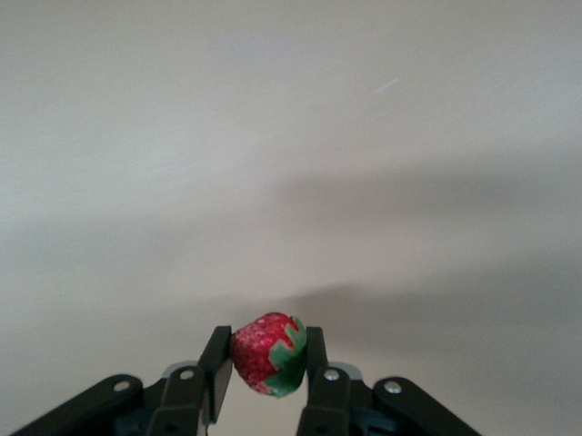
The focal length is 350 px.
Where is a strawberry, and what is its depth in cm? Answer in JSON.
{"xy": [267, 349], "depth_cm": 13.2}
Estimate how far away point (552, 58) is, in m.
0.17
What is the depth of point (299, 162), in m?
0.19
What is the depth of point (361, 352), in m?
0.20
